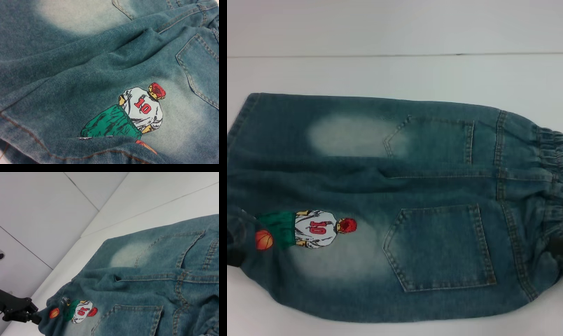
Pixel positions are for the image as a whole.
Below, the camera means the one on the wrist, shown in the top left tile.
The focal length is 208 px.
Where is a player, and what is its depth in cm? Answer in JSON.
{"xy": [136, 113], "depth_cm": 24.6}
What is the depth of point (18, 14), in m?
0.246
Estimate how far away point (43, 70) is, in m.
0.216
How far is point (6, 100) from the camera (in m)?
0.177
